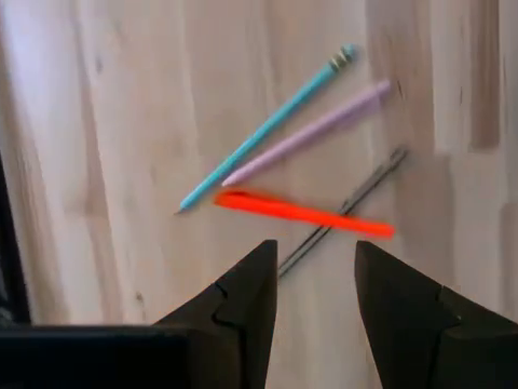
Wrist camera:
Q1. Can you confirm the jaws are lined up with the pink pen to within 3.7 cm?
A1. yes

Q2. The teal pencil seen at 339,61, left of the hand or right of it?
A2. right

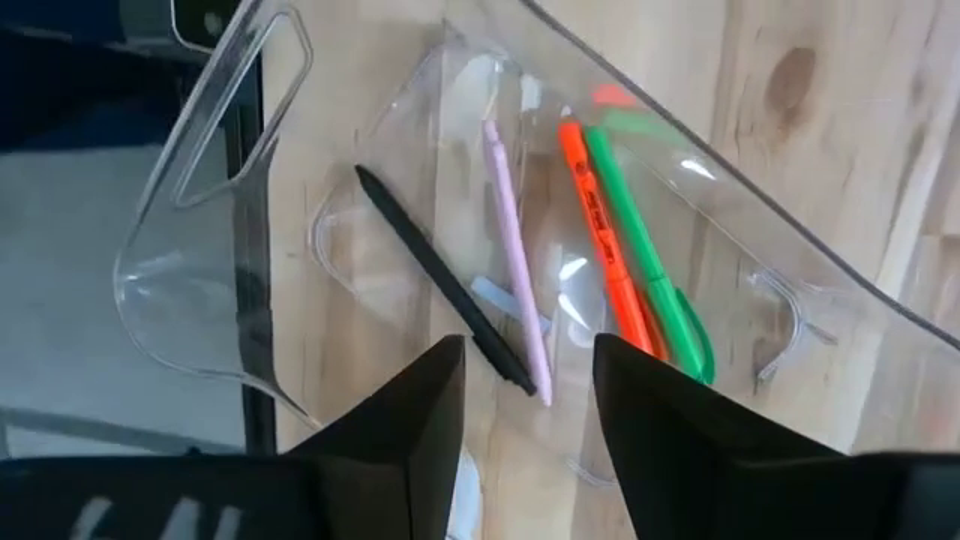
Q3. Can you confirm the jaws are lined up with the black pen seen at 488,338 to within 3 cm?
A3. no

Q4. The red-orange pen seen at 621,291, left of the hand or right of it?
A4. right

